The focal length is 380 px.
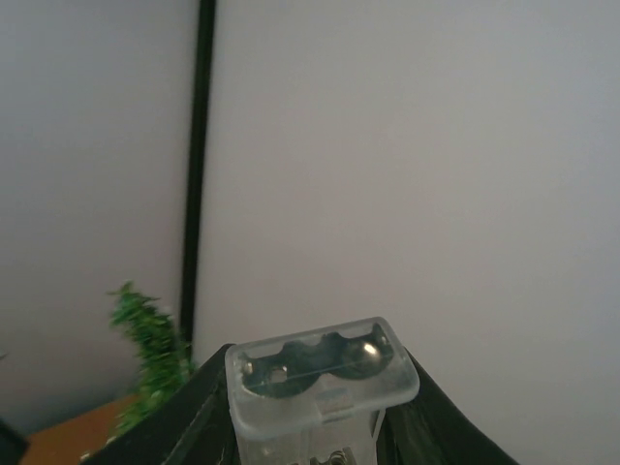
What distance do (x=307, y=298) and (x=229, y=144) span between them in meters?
0.376

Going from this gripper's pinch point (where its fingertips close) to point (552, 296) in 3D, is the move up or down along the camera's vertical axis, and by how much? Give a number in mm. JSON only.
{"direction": "down", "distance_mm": 50}

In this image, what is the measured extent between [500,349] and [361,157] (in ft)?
1.141

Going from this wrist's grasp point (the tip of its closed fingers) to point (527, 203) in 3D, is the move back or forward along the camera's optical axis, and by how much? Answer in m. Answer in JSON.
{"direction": "forward", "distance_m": 0.378}

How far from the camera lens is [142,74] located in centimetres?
76.5

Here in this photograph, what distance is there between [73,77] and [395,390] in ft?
2.659

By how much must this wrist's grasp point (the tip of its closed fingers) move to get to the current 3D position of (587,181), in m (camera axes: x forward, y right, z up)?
(0.338, 0.320, 0.089)

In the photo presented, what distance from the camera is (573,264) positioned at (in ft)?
1.475

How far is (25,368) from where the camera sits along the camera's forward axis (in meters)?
0.732

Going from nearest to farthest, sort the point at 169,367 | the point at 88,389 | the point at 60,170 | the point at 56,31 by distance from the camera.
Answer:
the point at 169,367 < the point at 56,31 < the point at 60,170 < the point at 88,389

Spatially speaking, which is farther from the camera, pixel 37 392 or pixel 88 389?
pixel 88 389

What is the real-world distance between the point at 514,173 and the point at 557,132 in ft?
0.214

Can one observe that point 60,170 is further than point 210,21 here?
No

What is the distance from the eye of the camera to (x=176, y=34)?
2.617ft

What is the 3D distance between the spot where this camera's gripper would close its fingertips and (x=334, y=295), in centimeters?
59.5

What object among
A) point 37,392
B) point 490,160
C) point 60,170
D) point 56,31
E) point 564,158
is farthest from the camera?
point 37,392

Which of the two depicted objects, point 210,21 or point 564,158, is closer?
point 564,158

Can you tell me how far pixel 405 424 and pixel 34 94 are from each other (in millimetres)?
798

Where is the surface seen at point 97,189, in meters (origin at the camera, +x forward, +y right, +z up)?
(0.755, -0.426, 0.083)

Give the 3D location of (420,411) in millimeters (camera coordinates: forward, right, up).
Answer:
(62, 18, -30)

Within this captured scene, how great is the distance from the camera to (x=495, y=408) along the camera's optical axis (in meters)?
0.522

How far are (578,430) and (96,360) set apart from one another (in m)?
0.892

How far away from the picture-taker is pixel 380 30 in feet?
1.901

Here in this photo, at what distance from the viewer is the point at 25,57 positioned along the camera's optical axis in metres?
0.618

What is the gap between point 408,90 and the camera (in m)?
0.559

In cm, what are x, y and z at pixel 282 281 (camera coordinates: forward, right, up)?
(76.4, -5.5, -10.2)

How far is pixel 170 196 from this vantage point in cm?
88.4
